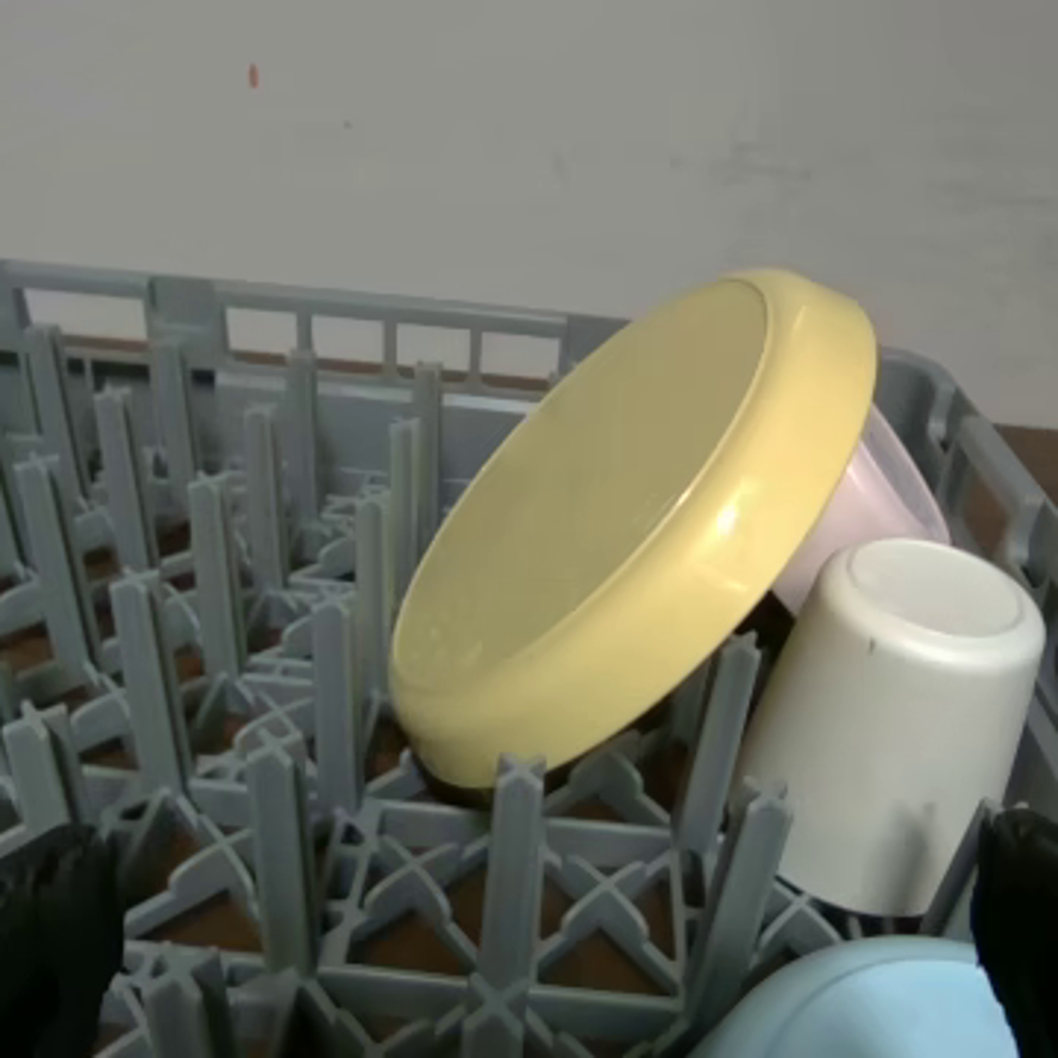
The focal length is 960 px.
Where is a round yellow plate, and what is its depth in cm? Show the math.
Position in the image: (636, 512)
Endpoints: (422, 753), (834, 295)
Span in the image = sqrt((834 - 422)**2 + (753 - 295)**2) = 616 px
True span ~ 16.1 cm
Distance = focal length * true span / span in the image = 960 * 16.1 / 616 = 25.1 cm
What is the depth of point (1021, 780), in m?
0.289
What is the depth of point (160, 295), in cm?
43.6
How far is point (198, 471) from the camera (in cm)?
42.2
